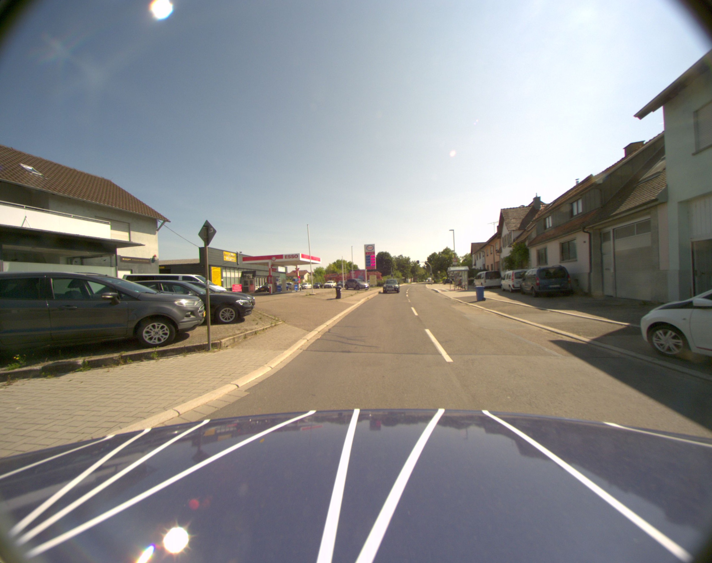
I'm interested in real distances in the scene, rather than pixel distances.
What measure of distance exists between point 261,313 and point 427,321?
7.34m

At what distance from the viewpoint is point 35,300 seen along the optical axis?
14.6 feet

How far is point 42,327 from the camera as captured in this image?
14.5ft

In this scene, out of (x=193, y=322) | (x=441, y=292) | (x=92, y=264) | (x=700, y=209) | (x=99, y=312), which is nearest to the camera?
(x=99, y=312)

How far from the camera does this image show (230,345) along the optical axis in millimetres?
6001

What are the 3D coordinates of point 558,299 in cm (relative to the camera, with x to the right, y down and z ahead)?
(953, 71, 1183)

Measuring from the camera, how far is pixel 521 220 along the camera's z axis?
2732cm

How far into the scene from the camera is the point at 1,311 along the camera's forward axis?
13.9ft

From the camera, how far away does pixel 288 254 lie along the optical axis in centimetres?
3033

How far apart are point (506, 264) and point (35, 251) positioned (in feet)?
114

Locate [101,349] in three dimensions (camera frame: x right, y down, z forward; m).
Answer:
(-5.94, 1.50, 5.80)

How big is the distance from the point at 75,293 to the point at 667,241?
17.8 meters

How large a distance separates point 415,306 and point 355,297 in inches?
323

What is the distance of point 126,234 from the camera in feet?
57.0

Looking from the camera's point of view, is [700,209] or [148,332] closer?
[148,332]

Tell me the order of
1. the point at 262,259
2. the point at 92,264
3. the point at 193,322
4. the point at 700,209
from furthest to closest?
the point at 262,259 → the point at 92,264 → the point at 700,209 → the point at 193,322

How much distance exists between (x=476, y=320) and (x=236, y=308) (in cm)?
809

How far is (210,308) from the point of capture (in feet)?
25.2

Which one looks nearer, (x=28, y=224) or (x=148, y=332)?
(x=148, y=332)

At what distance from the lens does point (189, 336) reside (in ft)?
18.9

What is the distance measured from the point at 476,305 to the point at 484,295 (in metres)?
3.62

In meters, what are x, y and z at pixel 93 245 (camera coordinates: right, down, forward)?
(-12.90, -1.87, 12.21)

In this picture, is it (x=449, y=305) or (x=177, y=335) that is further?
(x=449, y=305)
